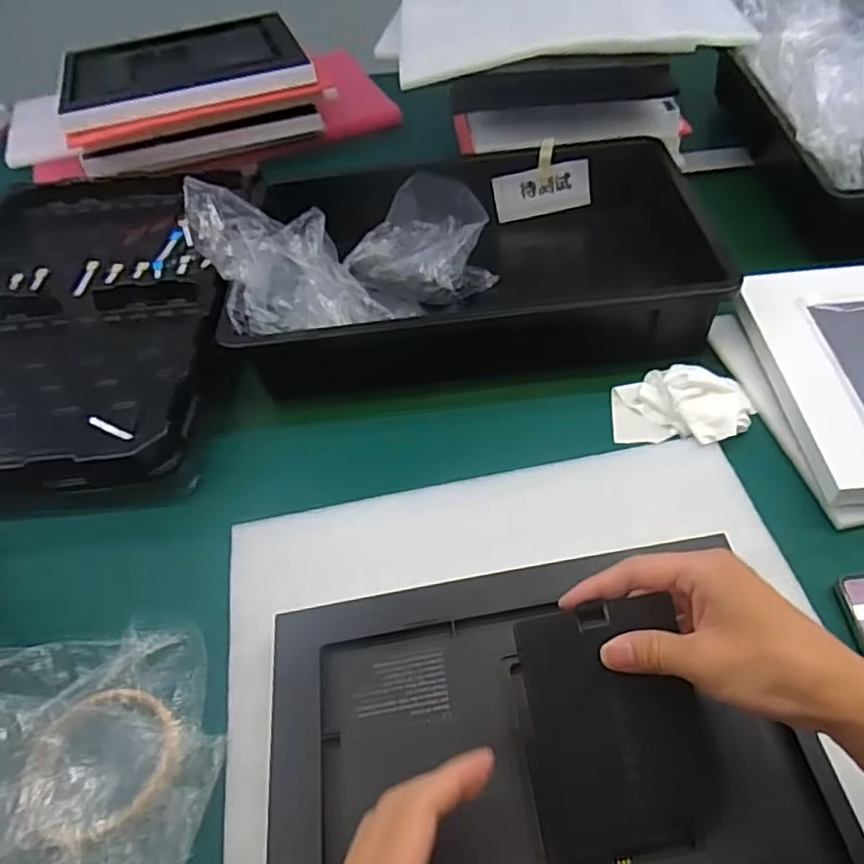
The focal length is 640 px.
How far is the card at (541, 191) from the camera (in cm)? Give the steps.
Edges: (493, 201), (590, 181)
Real size ≈ 11.2 cm
Apparent size = sqrt((590 - 493)^2 + (201 - 181)^2) = 99 px
Distance = focal length * real size / apparent size = 640 * 11.2 / 99 = 72.4 cm
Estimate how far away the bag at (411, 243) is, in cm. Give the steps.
Edges: (467, 186), (378, 301)
Real size ≈ 14.3 cm
Apparent size = sqrt((467 - 378)^2 + (301 - 186)^2) = 145 px
Distance = focal length * real size / apparent size = 640 * 14.3 / 145 = 63.1 cm
